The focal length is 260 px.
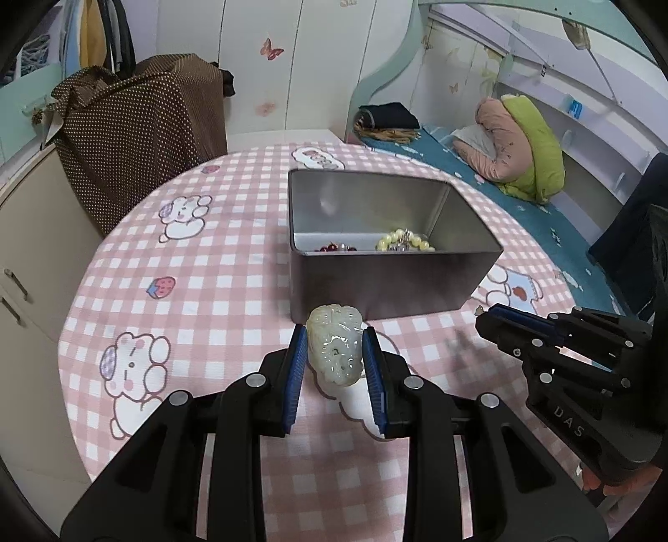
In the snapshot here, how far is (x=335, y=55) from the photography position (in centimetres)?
103.8

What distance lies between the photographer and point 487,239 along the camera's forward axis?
0.543 feet

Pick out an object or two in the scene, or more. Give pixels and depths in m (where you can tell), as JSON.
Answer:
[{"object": "pale carved jade pendant", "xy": [334, 348], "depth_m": 0.120}, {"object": "brown dotted bag", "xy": [138, 134], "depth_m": 0.464}, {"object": "grey metal tin", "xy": [376, 288], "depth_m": 0.151}, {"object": "round table", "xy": [201, 300], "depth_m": 0.170}, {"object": "blue sheet", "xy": [522, 209], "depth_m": 1.032}, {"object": "yellow bead bracelet", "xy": [403, 242]}]

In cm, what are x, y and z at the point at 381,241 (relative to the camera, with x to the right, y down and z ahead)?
(4.1, -2.4, 22.5)

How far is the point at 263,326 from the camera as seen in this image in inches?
6.53

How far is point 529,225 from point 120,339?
134.8cm

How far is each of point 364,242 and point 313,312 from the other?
117 mm

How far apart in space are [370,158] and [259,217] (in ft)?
0.729

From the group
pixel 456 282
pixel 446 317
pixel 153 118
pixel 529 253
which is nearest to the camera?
pixel 456 282

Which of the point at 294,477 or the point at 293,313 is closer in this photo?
the point at 294,477

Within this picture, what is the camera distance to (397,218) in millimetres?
233

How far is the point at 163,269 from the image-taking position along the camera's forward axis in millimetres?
183

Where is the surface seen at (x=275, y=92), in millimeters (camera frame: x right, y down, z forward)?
(-319, -954, 1124)

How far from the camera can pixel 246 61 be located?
3.064 feet

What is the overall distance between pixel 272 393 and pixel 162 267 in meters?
0.174

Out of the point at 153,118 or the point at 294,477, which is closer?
the point at 294,477

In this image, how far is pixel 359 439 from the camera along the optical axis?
0.123 m

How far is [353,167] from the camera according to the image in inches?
13.54
